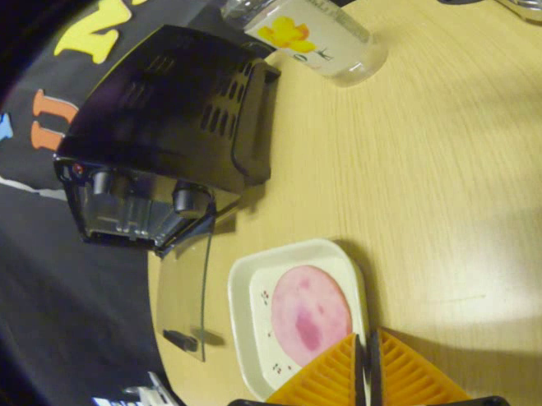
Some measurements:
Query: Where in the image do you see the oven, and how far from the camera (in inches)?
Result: x=164, y=128, 7.7 inches
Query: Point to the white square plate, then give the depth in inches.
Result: x=254, y=313, 8.3 inches
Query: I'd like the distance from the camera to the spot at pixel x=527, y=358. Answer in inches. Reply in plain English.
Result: Roughly 2.0 inches.
